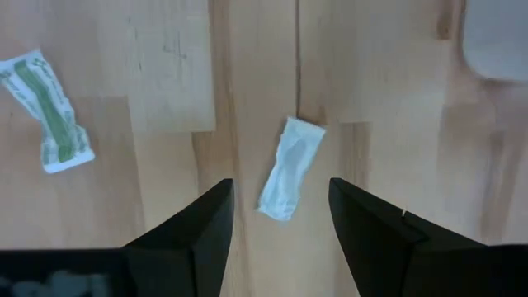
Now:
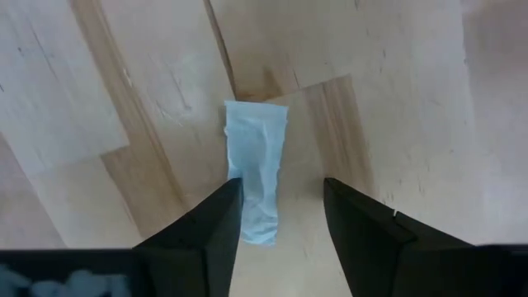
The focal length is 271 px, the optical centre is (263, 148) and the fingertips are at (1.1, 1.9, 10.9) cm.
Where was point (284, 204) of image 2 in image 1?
[304, 194]
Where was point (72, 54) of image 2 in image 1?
[198, 61]
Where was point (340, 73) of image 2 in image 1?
[365, 119]
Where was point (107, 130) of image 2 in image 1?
[203, 117]
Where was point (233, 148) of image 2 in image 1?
[281, 149]
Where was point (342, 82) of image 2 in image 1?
[365, 125]
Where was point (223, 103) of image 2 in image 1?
[286, 118]
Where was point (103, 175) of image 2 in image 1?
[188, 146]
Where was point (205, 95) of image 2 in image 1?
[276, 109]
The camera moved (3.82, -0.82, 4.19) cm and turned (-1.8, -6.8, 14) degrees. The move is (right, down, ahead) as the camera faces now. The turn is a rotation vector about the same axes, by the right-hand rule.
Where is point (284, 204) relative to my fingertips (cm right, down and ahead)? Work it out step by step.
Same point in image 1: (304, 194)
Lens distortion: small
Corrected for the turn = (304, 194) rotated by (1.8, 6.8, -14) degrees = (346, 171)
Parallax in x = 346 − 284 = 62 px
Pixels from centre = 346 − 263 = 83 px
Depth = (focal length × move right − pixels from centre × move ahead) ÷ parallax = (271 × 3.82 − 83 × 4.19) ÷ 62 = (1035.22 − 347.77) ÷ 62 = 687.45 ÷ 62 = 11.1 cm
Right of the camera = (x − centre x) × depth ÷ focal length = (284 − 263) × 11.1 ÷ 271 = 0.9 cm
Down from the camera = (y − centre y) × depth ÷ focal length = (204 − 148) × 11.1 ÷ 271 = 2.3 cm
From the fingertips = (right, down, depth) − fingertips = (0.9, 2.3, 11.1) − (1.1, 1.9, 10.9) = (-0.2, 0.4, 0.2) cm
Between the fingers? yes
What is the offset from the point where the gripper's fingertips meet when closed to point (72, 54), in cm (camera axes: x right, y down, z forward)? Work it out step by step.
Same point in image 1: (198, 61)
Lens distortion: small
Corrected for the turn = (198, 61) rotated by (1.8, 6.8, -14) degrees = (211, 68)
Parallax in x = 211 − 72 = 139 px
Pixels from centre = 211 − 263 = -52 px
Depth = (focal length × move right − pixels from centre × move ahead) ÷ parallax = (271 × 3.82 − (-52) × 4.19) ÷ 139 = (1035.22 − (-217.88)) ÷ 139 = 1253.1 ÷ 139 = 9.0 cm
Right of the camera = (x − centre x) × depth ÷ focal length = (72 − 263) × 9.0 ÷ 271 = -6.3 cm
Down from the camera = (y − centre y) × depth ÷ focal length = (54 − 148) × 9.0 ÷ 271 = -3.1 cm
From the fingertips = (right, down, depth) − fingertips = (-6.3, -3.1, 9.0) − (1.1, 1.9, 10.9) = (-7.4, -5.0, -1.9) cm
Between the fingers? no
